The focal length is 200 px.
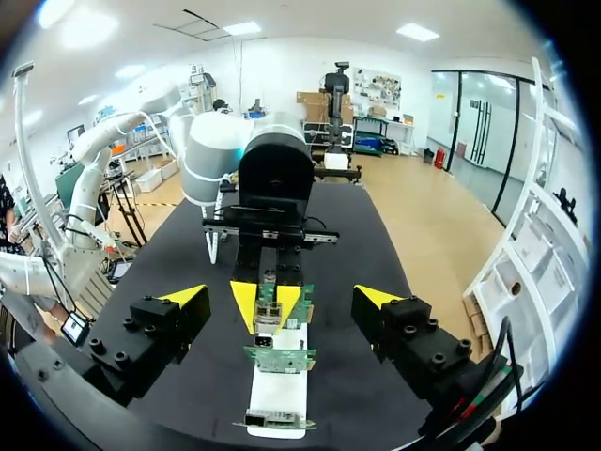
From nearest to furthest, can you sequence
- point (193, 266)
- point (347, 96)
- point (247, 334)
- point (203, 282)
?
point (247, 334)
point (203, 282)
point (193, 266)
point (347, 96)

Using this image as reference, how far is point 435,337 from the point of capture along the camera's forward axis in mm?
47

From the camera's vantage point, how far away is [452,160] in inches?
110.35

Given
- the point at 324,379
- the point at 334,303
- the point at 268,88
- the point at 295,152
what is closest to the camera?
the point at 295,152

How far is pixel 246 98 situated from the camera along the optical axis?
10.256 ft

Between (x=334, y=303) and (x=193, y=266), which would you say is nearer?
(x=334, y=303)

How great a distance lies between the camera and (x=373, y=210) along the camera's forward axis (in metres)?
0.58

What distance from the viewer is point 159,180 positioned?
8.647 ft

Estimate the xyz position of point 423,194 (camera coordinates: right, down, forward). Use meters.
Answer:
(1.794, -0.315, 2.152)

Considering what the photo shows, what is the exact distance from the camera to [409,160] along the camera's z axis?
326.7 cm

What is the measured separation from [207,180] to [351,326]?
13.96 inches

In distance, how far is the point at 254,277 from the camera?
150 mm

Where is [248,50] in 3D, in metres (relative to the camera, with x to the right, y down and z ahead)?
(-0.710, -3.051, 2.563)

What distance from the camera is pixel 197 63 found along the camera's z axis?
8.804 ft

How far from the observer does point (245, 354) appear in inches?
10.10

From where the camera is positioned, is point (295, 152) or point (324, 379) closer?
point (295, 152)

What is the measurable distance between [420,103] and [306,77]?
95.43 inches

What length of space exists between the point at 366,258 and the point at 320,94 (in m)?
3.16

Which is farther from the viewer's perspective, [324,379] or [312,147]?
[312,147]

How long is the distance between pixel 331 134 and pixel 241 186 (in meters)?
2.26

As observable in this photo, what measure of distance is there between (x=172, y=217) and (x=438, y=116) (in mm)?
4785

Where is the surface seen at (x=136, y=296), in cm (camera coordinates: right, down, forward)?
(-33.8, 17.4, 32.3)

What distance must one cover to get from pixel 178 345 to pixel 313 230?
0.513 ft
